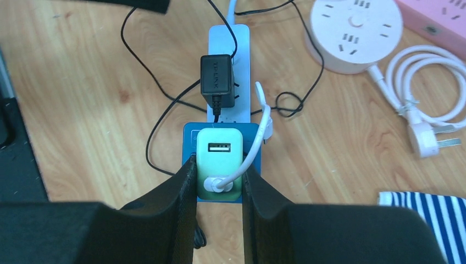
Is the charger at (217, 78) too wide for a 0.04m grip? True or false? False
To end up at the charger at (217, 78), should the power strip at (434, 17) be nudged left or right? Left
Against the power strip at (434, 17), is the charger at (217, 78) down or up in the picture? Down
